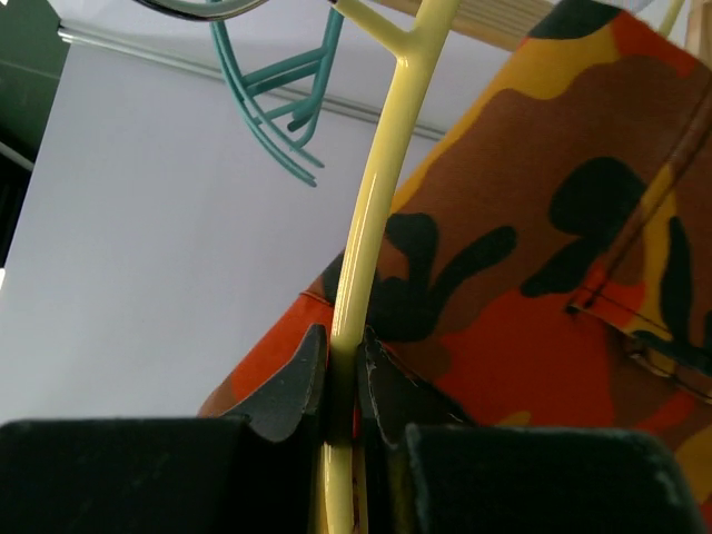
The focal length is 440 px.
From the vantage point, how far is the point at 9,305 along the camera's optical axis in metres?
0.863

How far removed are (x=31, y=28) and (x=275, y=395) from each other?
236.5cm

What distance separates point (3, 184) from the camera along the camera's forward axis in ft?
8.070

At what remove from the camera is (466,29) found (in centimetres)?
34.8

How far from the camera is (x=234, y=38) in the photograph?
85.2cm

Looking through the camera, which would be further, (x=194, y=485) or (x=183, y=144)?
(x=183, y=144)

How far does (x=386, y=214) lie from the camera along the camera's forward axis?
0.358ft

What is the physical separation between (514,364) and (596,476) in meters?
0.128

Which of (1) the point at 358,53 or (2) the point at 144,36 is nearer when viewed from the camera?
(1) the point at 358,53

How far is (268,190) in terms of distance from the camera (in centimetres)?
99.0

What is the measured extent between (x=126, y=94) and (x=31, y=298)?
471 millimetres

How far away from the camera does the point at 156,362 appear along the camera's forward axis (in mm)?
914

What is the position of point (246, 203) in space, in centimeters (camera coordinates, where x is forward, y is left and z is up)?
(97.6, 24.5, 15.2)

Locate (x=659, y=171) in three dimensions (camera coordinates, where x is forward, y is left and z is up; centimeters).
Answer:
(16.7, -11.7, 3.8)

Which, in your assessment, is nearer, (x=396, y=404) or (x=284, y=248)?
(x=396, y=404)

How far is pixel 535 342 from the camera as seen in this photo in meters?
0.154

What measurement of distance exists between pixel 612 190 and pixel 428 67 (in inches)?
4.06

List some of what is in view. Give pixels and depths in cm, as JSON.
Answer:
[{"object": "patterned trousers", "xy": [534, 267], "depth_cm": 16.2}]
